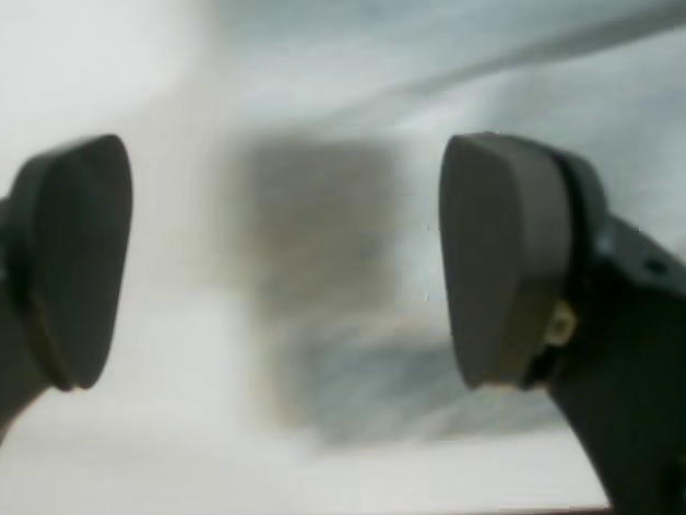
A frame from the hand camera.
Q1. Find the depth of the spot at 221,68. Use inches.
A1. 6.5 inches.

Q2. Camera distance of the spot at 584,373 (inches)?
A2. That's 3.4 inches.

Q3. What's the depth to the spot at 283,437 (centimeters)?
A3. 20.7 centimeters.

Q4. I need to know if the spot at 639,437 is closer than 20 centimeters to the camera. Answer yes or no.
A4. Yes.

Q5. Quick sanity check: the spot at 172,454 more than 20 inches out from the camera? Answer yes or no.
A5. No.

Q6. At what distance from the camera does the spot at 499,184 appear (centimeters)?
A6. Close to 8.5 centimeters.

